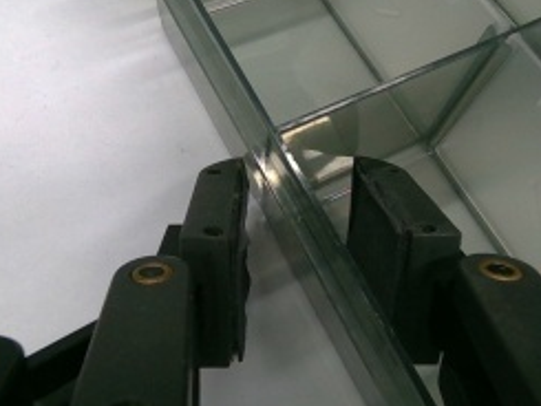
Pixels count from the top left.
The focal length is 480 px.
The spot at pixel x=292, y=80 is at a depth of 13.0 cm.
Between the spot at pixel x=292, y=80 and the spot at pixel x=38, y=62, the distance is 6.8 cm.
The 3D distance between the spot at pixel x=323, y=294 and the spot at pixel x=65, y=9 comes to 10.8 cm.
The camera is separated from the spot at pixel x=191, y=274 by 6.7 cm.
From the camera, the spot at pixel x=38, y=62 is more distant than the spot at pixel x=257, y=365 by 2.5 cm.
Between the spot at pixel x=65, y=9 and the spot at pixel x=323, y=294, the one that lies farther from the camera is the spot at pixel x=65, y=9.
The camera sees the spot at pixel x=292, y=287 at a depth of 10.9 cm.
